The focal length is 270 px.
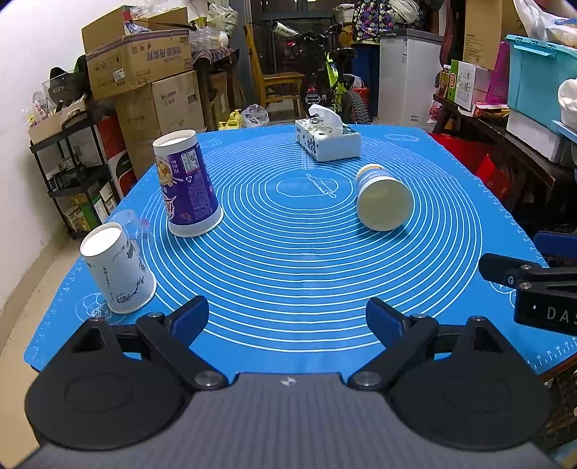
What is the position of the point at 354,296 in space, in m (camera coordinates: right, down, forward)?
(0.063, 0.058, 0.248)

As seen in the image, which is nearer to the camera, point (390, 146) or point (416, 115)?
point (390, 146)

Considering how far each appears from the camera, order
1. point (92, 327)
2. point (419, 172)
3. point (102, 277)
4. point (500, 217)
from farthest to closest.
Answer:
point (419, 172)
point (500, 217)
point (102, 277)
point (92, 327)

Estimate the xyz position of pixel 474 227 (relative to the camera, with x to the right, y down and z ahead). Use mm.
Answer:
(261, -11, 313)

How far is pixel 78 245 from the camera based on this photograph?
105.9cm

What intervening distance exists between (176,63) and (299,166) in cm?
98.5

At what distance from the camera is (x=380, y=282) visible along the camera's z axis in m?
0.259

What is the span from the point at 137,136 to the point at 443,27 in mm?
2127

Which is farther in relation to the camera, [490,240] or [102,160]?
[102,160]

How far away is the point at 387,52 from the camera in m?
1.469

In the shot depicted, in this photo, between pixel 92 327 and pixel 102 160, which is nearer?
pixel 92 327

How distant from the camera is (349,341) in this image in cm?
21.1

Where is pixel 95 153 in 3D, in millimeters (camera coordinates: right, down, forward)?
(-879, -370, 950)

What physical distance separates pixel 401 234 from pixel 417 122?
143.3 centimetres

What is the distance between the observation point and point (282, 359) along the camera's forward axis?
202 millimetres

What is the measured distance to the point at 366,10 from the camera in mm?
1499

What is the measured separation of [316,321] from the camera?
0.230m

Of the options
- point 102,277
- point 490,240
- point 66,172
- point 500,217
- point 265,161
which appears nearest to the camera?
point 102,277

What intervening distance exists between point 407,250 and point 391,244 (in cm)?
2.0

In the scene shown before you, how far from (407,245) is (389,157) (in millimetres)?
262

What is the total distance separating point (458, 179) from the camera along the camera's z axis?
42.0 cm

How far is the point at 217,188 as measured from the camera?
0.428 meters

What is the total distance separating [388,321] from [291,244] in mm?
207
